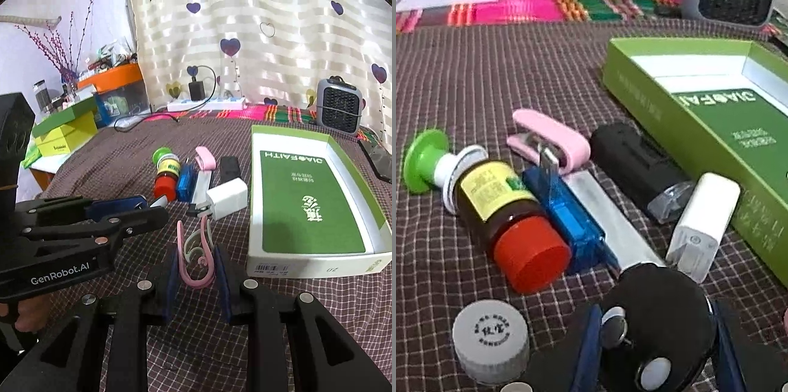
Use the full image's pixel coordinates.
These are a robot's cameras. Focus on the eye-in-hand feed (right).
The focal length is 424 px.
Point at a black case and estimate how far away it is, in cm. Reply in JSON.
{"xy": [639, 161], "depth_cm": 21.7}
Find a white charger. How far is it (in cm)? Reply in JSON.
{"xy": [705, 227], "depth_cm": 17.3}
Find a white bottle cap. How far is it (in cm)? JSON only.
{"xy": [492, 340], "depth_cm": 13.0}
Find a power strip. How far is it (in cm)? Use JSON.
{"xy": [411, 1], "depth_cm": 39.5}
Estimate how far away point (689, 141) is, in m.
0.232
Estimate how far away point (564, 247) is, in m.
0.162
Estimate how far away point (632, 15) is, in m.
0.457
